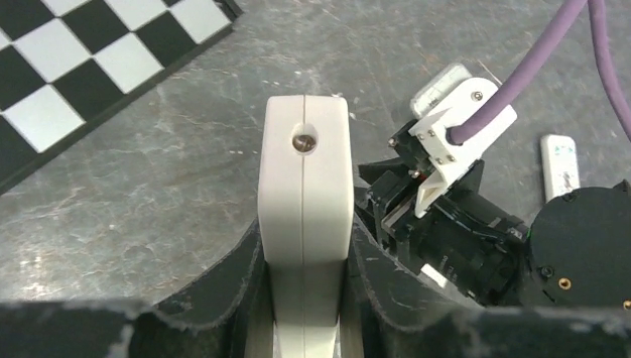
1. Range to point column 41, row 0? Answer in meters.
The z-distance from the camera to point column 41, row 0 is 0.304 m.
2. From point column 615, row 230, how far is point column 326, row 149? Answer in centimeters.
Point column 615, row 230 and point column 326, row 149 are 14.5 cm apart.
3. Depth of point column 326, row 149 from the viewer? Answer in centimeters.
The camera is separated from point column 326, row 149 by 9.7 cm.
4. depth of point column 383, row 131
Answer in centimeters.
Measured from the camera, point column 383, row 131 is 45.8 cm away.
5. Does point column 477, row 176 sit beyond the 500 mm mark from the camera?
No.
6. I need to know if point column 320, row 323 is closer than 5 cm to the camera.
No.
